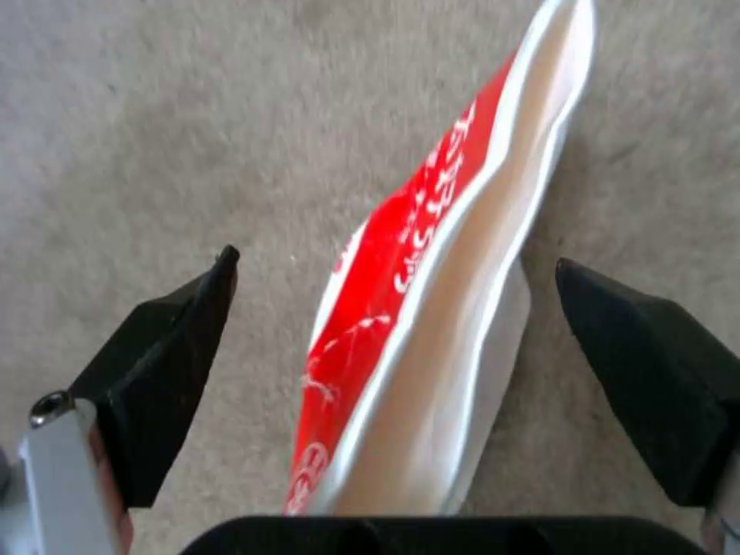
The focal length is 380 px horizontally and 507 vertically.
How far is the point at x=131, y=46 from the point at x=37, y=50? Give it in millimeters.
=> ~74 mm
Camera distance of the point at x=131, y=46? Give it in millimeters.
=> Somewhere near 240 mm.
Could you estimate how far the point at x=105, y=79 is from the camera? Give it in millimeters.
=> Depth: 237 mm.
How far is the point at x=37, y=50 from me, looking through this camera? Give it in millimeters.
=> The camera is 253 mm from the point at x=37, y=50.
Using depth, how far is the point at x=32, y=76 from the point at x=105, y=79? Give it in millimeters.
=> I get 55 mm.
